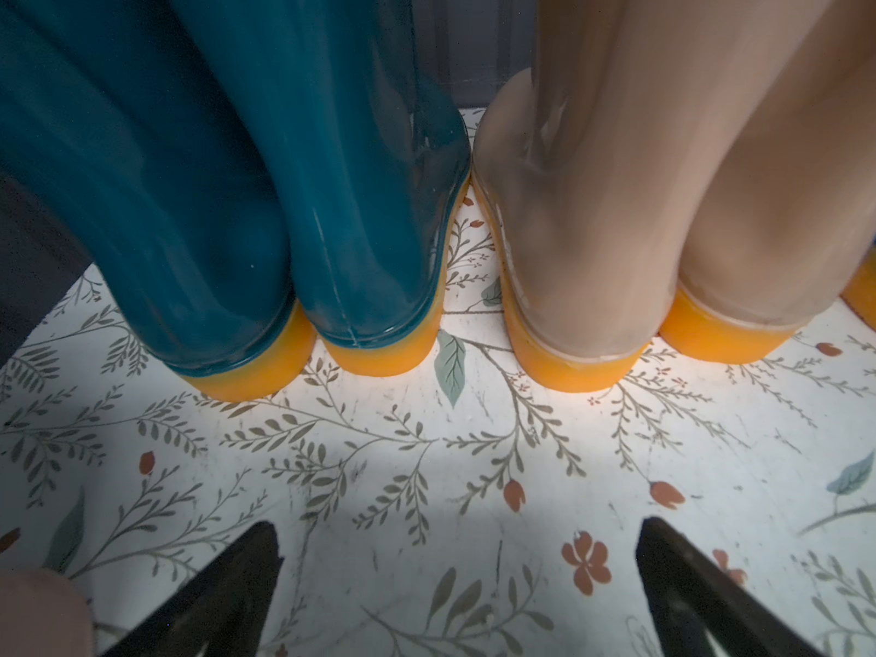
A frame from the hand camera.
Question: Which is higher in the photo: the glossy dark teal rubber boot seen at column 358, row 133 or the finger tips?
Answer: The glossy dark teal rubber boot seen at column 358, row 133.

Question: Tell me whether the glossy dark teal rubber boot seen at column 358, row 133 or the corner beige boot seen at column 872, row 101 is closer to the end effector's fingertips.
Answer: The glossy dark teal rubber boot.

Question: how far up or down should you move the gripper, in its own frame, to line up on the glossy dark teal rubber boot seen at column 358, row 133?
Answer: Up 3.4 inches.

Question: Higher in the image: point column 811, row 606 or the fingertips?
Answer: The fingertips.

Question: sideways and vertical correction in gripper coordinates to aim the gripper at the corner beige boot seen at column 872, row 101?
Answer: Right 4.1 inches, up 3.7 inches.

